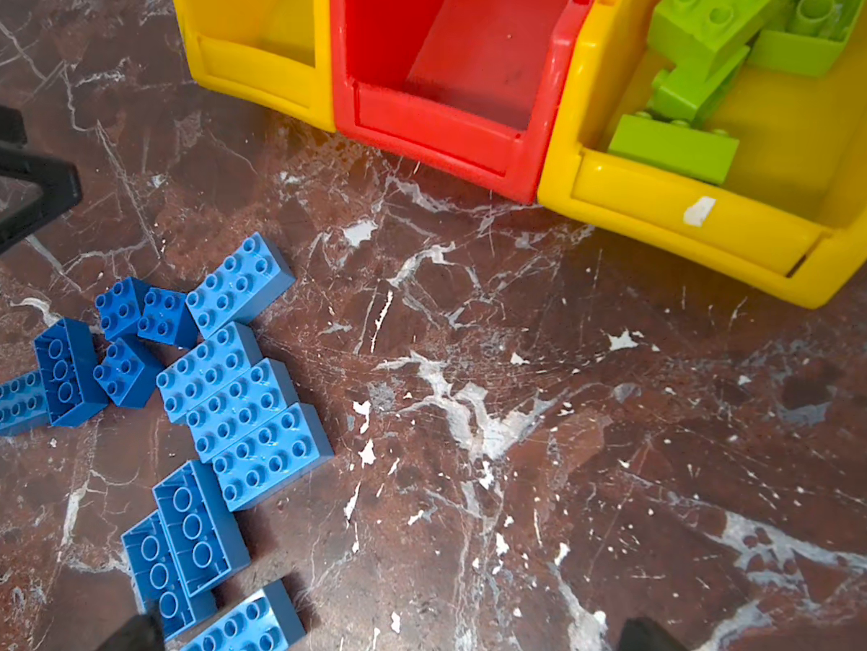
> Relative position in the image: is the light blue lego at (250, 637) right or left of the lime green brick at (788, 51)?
left
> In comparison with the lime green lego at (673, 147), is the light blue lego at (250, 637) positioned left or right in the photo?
left
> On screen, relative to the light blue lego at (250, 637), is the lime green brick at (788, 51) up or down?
up
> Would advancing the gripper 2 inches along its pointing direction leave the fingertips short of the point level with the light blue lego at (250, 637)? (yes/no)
yes
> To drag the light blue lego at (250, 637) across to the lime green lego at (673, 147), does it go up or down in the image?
up
